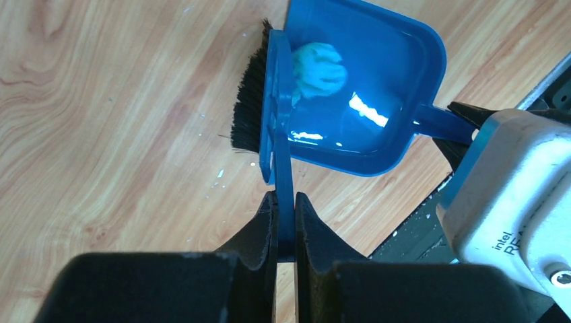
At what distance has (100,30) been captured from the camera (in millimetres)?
187

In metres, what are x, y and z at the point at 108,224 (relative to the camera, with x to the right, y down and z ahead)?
(-0.161, 0.053, 0.255)

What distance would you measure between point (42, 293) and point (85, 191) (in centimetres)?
12.7

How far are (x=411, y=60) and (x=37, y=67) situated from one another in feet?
0.83

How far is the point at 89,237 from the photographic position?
0.26 metres

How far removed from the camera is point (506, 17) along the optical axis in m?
0.25

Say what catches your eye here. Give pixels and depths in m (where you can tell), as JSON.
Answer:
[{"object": "blue brush", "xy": [279, 88]}, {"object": "table", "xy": [102, 101], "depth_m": 0.207}, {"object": "light-blue paper scrap", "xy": [319, 67]}, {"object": "blue dustpan", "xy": [367, 101], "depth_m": 0.222}]

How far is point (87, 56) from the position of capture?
192mm

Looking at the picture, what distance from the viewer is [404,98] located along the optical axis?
0.713 ft

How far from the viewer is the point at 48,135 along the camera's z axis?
210 millimetres

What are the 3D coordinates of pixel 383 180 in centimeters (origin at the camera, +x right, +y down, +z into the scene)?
(9.6, 1.6, 30.2)

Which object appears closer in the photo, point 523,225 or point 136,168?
point 523,225

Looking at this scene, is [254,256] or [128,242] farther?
[128,242]

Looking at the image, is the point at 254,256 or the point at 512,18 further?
the point at 512,18

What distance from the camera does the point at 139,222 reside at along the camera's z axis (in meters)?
0.26

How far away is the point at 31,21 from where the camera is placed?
0.18 m

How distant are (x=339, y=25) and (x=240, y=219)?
0.19 meters

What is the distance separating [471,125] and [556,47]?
166mm
